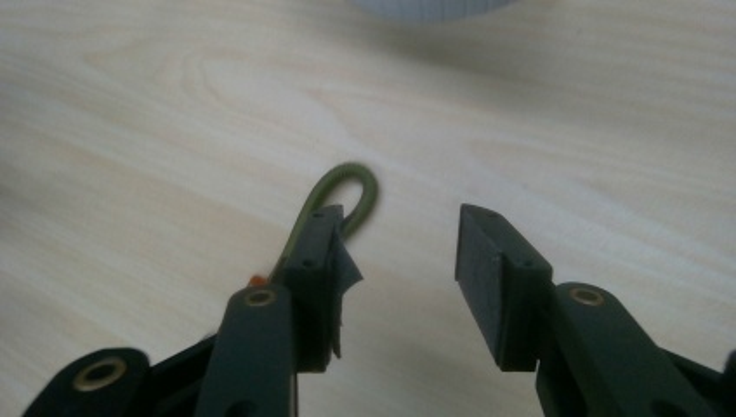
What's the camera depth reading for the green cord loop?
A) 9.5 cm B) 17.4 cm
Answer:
B) 17.4 cm
